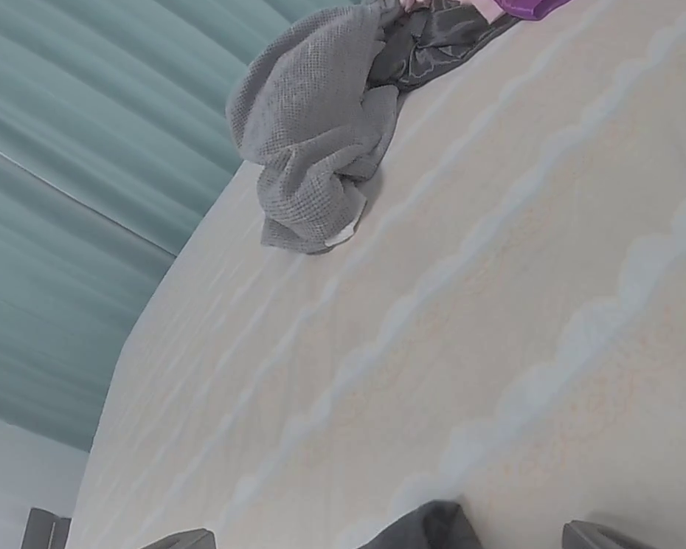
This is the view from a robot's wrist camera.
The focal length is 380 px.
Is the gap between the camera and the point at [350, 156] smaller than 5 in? No
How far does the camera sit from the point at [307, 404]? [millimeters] 200 mm
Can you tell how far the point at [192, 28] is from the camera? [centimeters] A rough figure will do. 121 cm
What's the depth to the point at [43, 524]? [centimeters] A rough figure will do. 156 cm
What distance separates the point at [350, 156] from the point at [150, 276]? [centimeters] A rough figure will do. 161 cm
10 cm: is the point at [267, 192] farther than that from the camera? Yes
